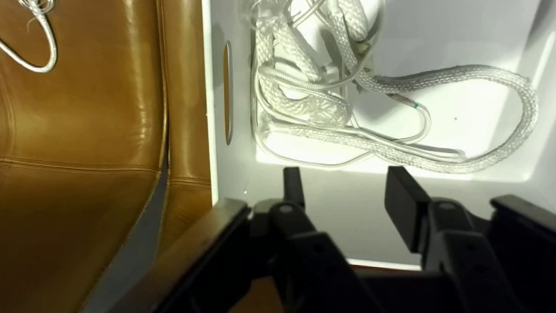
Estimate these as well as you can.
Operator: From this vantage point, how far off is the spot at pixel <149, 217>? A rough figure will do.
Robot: Approximately 46 centimeters
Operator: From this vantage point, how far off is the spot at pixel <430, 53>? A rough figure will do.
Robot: Approximately 40 centimeters
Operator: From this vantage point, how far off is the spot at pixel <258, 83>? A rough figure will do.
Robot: Approximately 43 centimeters
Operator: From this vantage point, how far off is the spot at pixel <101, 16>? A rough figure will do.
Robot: Approximately 41 centimeters
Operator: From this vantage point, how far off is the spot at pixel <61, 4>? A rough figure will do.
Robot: Approximately 40 centimeters
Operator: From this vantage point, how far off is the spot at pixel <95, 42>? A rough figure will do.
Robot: Approximately 42 centimeters
